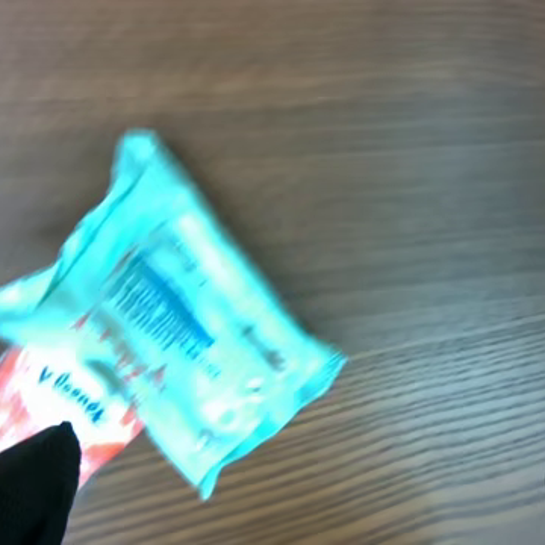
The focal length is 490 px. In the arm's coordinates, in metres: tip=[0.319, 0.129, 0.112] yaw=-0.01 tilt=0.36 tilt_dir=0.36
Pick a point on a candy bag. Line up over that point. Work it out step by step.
Candy bag: at (152, 300)
Spot straight below the gripper: (226, 289)
Gap right in the image ≈ -0.026 m
Gap up in the image ≈ 0.000 m
Image right, in the arm's axes = (cos(yaw), sin(yaw)) = (cos(-0.01), sin(-0.01)) = (1.000, -0.010)
Image up, in the arm's axes = (-sin(yaw), cos(yaw)) = (0.010, 1.000)
Move = gap right · image right + gap up · image up = -0.026 · (1.000, -0.010) + 0.000 · (0.010, 1.000) = (-0.026, 0.000) m
New position = tip + move = (0.319, 0.129) + (-0.026, 0.000) = (0.293, 0.129) m
Distance to move = √((-0.026)² + 0.000²) = 0.026 m
Already lined up (within 0.02 m)? 0.026 ≥ 0.02, so no
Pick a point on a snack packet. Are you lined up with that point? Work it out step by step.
Snack packet: at (40, 391)
Spot straight below the gripper: (226, 289)
Gap right in the image ≈ -0.066 m
Gap up in the image ≈ -0.028 m
Image right, in the arm's axes = (cos(yaw), sin(yaw)) = (cos(-0.01), sin(-0.01)) = (1.000, -0.010)
Image up, in the arm's axes = (-sin(yaw), cos(yaw)) = (0.010, 1.000)
Move = gap right · image right + gap up · image up = -0.066 · (1.000, -0.010) + (-0.028) · (0.010, 1.000) = (-0.066, -0.027) m
New position = tip + move = (0.319, 0.129) + (-0.066, -0.027) = (0.253, 0.102) m
Distance to move = √((-0.066)² + (-0.027)²) = 0.071 m
Lined up (within 0.02 m)? 0.071 ≥ 0.02, so no
